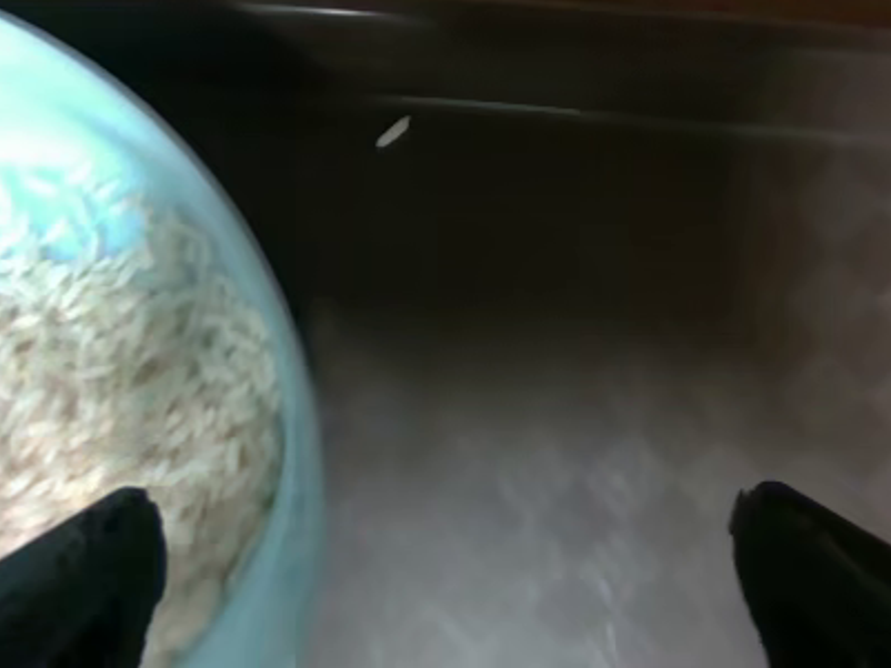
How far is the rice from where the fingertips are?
The rice is located 75mm from the end effector's fingertips.
